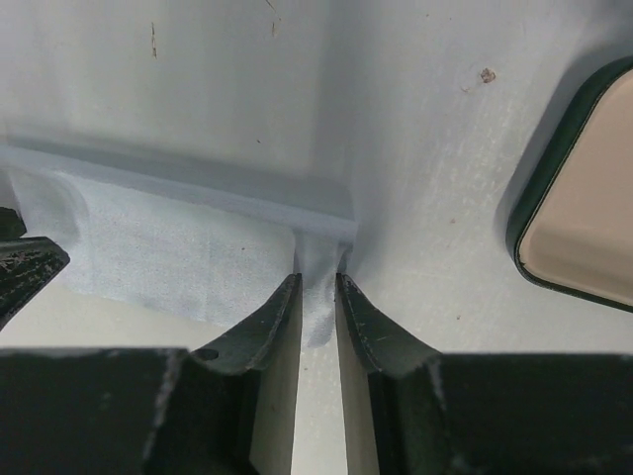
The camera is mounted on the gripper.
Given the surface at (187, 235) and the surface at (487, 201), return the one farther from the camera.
surface at (187, 235)

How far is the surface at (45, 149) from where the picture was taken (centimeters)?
14.8

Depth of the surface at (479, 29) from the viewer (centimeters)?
10.9

